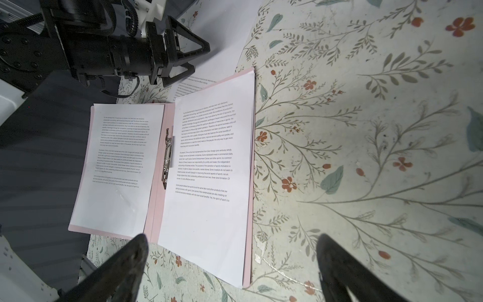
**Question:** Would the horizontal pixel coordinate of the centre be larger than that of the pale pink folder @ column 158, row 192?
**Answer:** Yes

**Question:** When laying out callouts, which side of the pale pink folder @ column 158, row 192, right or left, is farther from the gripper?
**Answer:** Left

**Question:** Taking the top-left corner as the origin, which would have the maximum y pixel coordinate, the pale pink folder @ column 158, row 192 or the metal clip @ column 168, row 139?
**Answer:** The pale pink folder

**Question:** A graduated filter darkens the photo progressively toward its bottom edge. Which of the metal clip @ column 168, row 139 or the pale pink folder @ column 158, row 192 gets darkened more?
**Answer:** The pale pink folder

